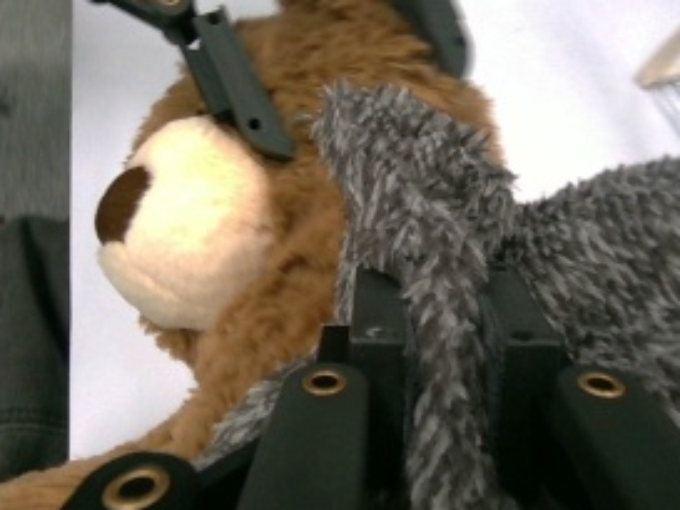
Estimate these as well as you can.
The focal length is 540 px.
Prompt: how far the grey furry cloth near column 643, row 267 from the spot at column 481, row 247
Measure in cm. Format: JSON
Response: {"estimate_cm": 2.9}

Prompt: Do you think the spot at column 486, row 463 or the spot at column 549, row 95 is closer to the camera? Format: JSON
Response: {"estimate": "spot at column 486, row 463"}

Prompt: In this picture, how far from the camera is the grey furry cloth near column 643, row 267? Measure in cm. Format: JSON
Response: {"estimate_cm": 9.1}

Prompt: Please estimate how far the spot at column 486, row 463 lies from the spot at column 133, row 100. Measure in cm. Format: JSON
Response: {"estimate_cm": 27.5}

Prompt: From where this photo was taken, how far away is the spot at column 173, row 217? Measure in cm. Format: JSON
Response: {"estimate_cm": 12.5}

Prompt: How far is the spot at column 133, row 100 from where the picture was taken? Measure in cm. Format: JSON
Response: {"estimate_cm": 29.0}

